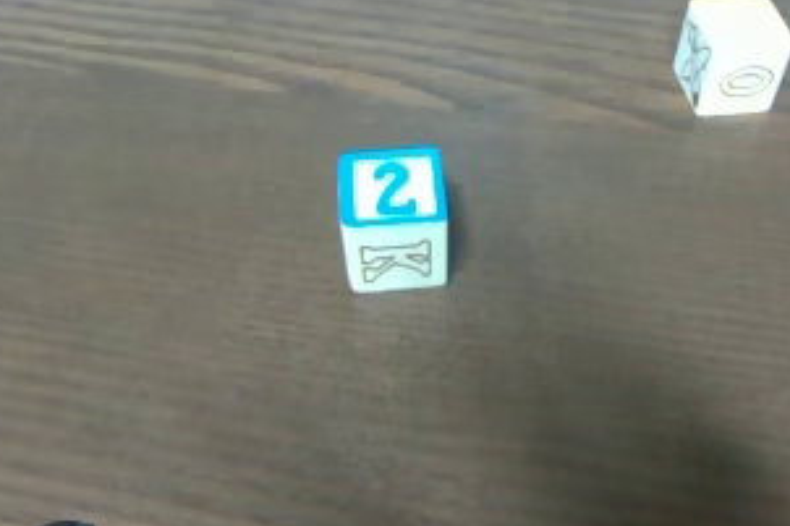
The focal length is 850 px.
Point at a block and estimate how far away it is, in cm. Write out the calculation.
Location: (736, 45)
Edges: (676, 56), (788, 56)
Apparent size = 788 - 676 = 112 px
Real size: about 4.0 cm
Distance from the camera = focal length * real size / apparent size = 850 * 4.0 / 112 = 30.4 cm
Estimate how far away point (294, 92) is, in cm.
31.0
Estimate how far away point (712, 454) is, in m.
0.23
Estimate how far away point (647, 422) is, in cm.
23.4
